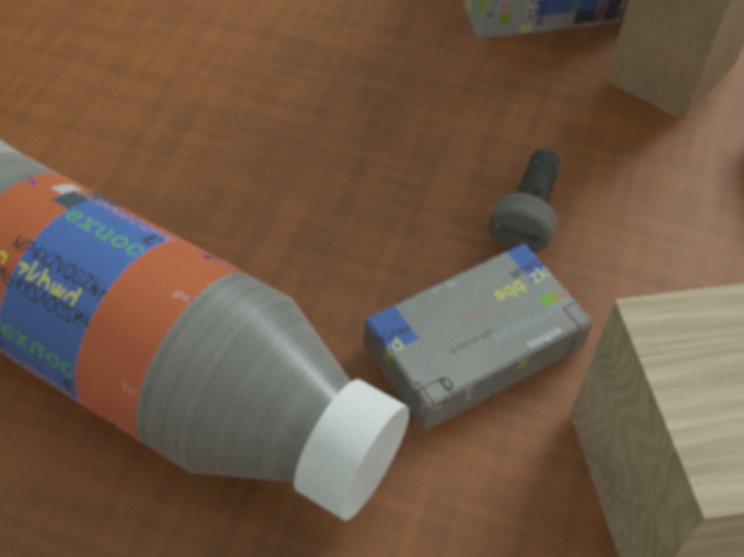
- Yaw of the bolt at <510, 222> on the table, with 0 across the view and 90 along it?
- 70 degrees
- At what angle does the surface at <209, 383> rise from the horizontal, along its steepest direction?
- 39 degrees
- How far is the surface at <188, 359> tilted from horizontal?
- 26 degrees
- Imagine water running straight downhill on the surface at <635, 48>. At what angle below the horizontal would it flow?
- 90 degrees
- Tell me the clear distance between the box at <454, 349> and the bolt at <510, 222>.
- 0.6 cm
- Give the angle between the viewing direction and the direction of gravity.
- 37 degrees
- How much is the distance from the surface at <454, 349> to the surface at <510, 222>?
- 4.9 cm
